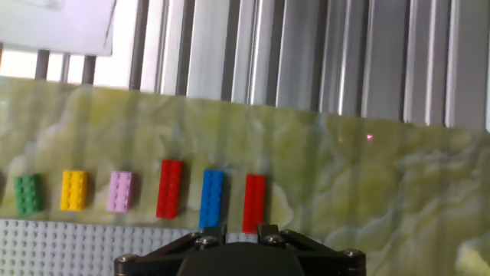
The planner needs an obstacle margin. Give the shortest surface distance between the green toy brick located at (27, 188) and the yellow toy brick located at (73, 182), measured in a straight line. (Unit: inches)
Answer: 0.7
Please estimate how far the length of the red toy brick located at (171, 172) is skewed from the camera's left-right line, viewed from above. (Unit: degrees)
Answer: 84
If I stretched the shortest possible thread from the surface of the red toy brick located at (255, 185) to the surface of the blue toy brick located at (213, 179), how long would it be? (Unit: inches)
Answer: 0.7
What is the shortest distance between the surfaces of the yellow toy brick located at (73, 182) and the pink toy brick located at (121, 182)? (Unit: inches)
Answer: 0.7
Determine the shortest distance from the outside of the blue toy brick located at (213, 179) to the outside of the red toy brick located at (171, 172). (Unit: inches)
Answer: 0.7
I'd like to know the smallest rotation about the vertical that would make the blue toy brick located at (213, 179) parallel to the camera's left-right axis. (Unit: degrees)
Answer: 85
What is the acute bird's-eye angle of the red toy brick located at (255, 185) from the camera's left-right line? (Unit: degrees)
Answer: 86
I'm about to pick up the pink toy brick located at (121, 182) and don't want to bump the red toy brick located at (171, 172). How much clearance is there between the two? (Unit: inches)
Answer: 0.9
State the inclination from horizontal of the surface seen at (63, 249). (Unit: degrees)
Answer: 0
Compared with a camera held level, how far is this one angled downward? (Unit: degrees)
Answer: 86
